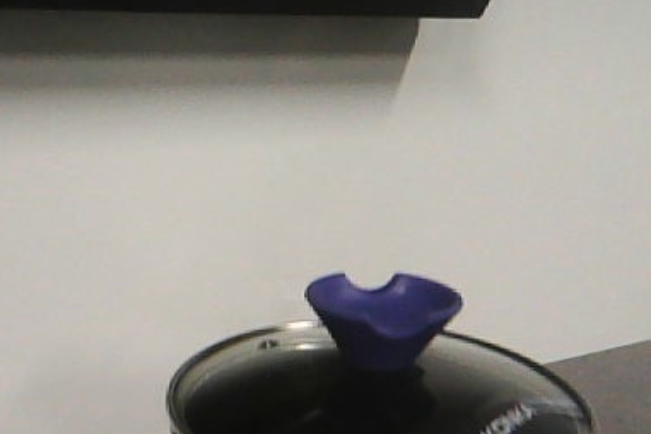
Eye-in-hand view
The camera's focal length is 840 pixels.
Q: the handle at <381, 327>, width
1) 16.2 cm 2) 8.8 cm 3) 4.8 cm
A: 3
